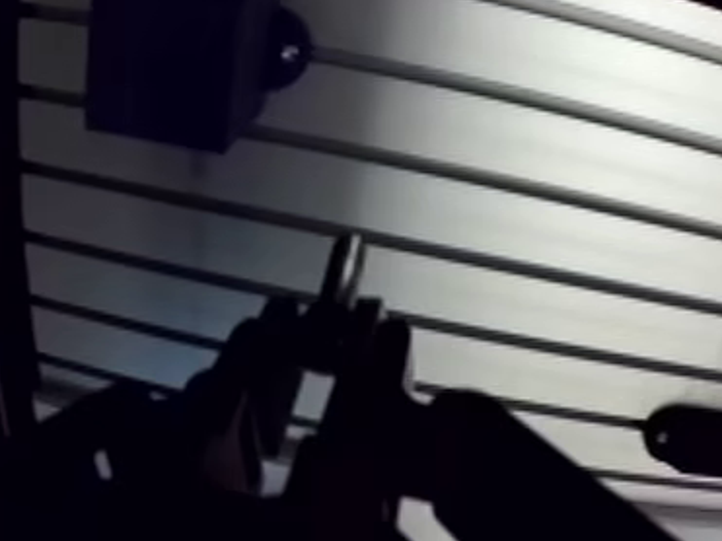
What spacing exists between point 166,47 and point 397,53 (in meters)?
0.123

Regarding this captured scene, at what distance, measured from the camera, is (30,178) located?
44.3cm

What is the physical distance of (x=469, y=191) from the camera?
1.341 feet

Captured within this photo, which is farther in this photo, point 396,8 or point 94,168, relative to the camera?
point 94,168

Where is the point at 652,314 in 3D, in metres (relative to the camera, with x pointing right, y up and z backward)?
(0.178, -0.028, -0.432)

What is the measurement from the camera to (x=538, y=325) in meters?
0.445

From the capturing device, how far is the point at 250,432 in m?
0.137

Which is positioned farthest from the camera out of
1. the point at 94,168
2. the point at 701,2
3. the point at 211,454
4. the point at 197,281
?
the point at 197,281

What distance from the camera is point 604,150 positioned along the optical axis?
0.386 metres

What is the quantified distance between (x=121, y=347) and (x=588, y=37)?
1.176 ft

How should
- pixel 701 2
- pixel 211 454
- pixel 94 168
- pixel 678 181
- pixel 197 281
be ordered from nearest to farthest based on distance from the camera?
pixel 211 454 → pixel 701 2 → pixel 678 181 → pixel 94 168 → pixel 197 281

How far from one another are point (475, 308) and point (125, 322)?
0.770ft

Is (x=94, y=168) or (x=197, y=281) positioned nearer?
(x=94, y=168)

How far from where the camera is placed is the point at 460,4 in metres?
0.360

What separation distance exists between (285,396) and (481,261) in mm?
288

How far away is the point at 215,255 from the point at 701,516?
40.3 centimetres

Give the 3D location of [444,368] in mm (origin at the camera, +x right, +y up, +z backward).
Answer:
(53, -62, -470)

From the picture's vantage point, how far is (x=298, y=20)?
367mm

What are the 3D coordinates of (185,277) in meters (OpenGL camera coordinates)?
(-0.111, -0.005, -0.464)

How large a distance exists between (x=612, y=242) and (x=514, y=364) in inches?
4.05

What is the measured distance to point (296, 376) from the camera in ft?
0.552

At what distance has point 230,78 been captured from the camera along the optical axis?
1.055 ft
